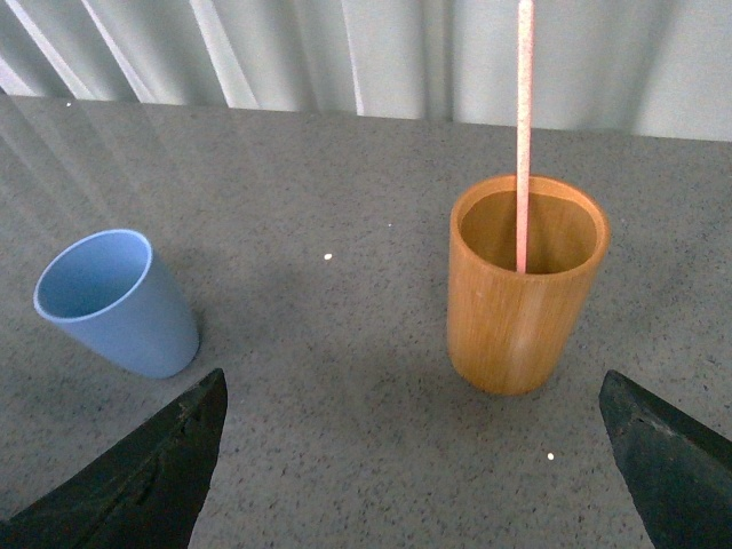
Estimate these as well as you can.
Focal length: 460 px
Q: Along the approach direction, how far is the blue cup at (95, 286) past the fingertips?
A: About 20.9 centimetres, forward only.
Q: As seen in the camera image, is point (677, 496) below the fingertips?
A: Yes.
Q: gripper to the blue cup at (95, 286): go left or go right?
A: For the blue cup at (95, 286), it's left.
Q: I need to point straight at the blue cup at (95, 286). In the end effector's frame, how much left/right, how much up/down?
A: It's 20.8 centimetres left and 10.1 centimetres down.
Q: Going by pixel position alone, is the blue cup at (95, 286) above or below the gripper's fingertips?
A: In the camera image, the blue cup at (95, 286) is above the gripper's fingertips.
